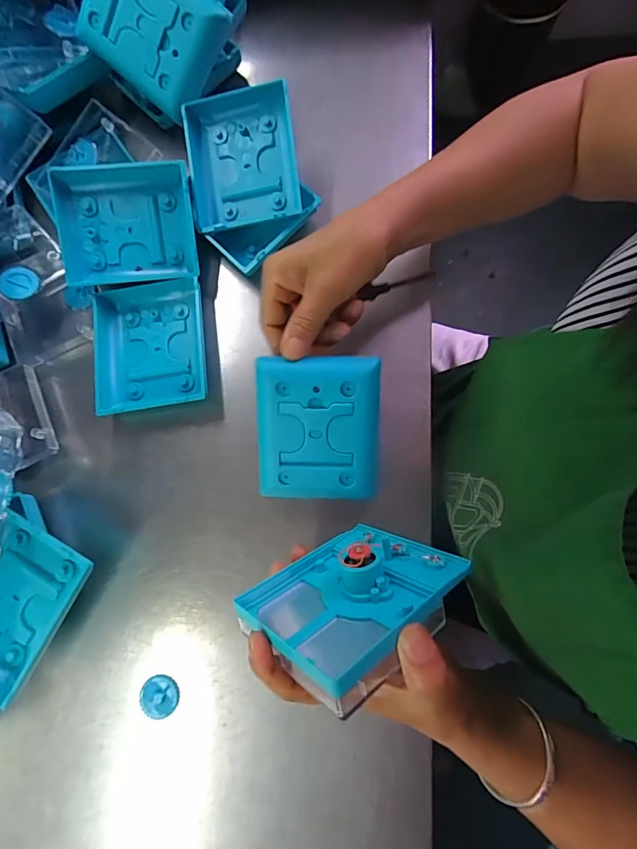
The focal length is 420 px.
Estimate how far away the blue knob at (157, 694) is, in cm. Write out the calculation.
Edges: (159, 674), (159, 720)
Real span ≈ 3.5 cm
Apparent span = 720 − 674 = 46 px
Depth = focal length × real span / apparent span = 420 × 3.5 / 46 = 32.0 cm
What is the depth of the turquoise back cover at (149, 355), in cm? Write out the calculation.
Edges: (149, 283), (149, 409)
Real span ≈ 11.0 cm
Apparent span = 409 − 283 = 126 px
Depth = focal length × real span / apparent span = 420 × 11.0 / 126 = 36.7 cm
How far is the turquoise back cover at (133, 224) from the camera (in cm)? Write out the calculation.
Edges: (55, 222), (193, 222)
Real span ≈ 12.1 cm
Apparent span = 193 − 55 = 138 px
Depth = focal length × real span / apparent span = 420 × 12.1 / 138 = 36.8 cm
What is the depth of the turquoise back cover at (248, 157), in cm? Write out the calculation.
Edges: (233, 90), (251, 224)
Real span ≈ 12.1 cm
Apparent span = √((251 − 233)² + (224 − 90)²) = 135 px
Depth = focal length × real span / apparent span = 420 × 12.1 / 135 = 37.6 cm
